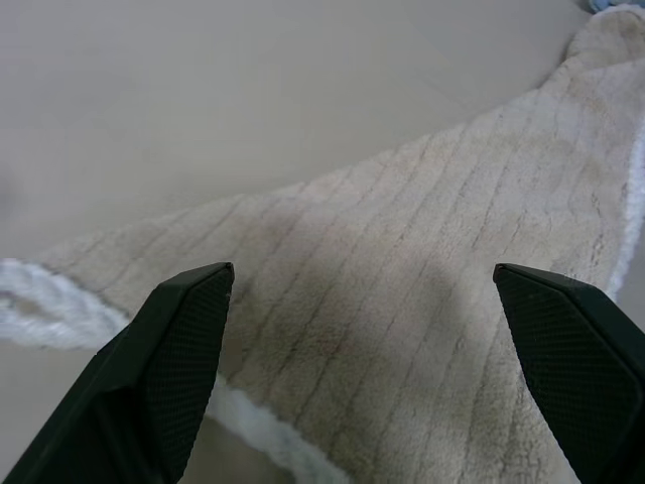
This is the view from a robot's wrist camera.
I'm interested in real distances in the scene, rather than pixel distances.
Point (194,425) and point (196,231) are seven centimetres apart.
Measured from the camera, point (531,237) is fifteen centimetres away.
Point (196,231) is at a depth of thirteen centimetres.
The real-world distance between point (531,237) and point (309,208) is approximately nine centimetres.
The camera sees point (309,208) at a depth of fifteen centimetres.
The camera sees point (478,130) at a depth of nineteen centimetres.
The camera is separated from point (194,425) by eight centimetres.
